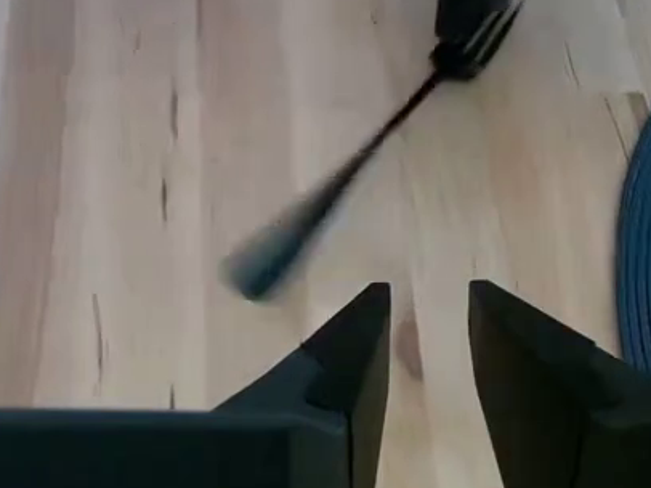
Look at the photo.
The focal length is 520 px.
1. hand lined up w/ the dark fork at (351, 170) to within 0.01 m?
No
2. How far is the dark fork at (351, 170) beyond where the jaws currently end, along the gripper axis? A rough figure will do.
I'd say 0.13 m.
